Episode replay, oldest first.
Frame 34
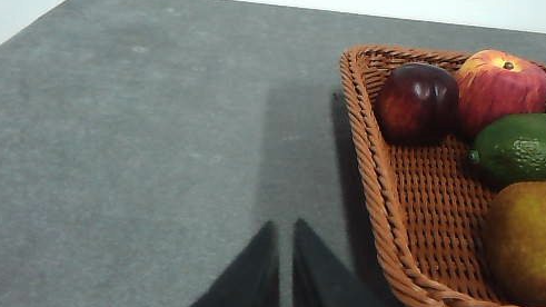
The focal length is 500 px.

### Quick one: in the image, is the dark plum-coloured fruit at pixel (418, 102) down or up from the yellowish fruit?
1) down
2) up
2

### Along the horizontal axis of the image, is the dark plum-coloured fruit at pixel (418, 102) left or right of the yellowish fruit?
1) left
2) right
1

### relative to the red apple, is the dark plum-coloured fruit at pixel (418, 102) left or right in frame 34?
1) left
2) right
1

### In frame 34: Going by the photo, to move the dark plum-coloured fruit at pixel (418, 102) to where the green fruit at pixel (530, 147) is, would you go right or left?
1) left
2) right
2

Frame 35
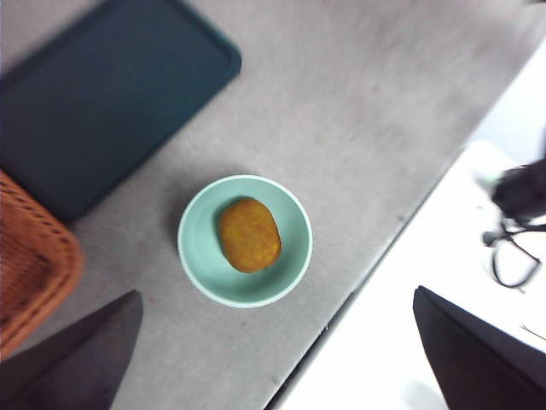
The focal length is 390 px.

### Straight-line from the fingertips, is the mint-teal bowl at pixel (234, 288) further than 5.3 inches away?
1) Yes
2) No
1

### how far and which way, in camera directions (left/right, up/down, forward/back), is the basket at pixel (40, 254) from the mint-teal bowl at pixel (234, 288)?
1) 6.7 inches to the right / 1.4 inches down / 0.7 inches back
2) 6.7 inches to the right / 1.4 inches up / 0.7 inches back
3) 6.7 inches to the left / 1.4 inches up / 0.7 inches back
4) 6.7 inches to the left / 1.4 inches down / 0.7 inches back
3

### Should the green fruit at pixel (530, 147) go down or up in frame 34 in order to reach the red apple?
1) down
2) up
2

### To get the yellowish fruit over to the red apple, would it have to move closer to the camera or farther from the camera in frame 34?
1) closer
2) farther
2

